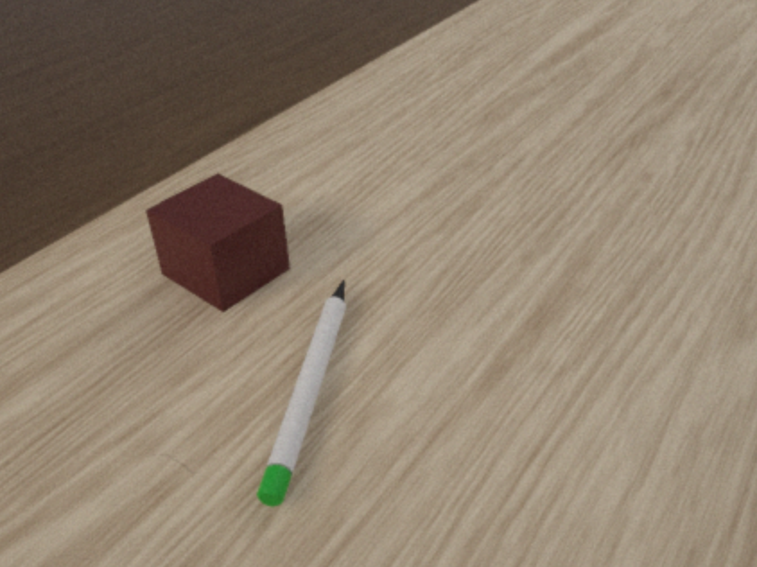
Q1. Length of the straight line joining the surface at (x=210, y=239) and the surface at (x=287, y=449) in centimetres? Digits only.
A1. 9.0

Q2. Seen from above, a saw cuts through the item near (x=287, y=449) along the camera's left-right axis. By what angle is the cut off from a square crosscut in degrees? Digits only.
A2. 11

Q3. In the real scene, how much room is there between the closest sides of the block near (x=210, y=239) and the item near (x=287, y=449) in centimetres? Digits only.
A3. 2.7

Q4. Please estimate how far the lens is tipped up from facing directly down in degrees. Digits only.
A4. 52

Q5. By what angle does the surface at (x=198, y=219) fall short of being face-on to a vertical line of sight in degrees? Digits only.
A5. 0

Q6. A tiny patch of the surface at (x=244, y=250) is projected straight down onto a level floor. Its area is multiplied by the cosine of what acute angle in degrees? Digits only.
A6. 90

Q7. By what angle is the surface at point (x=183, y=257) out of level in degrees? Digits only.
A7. 90

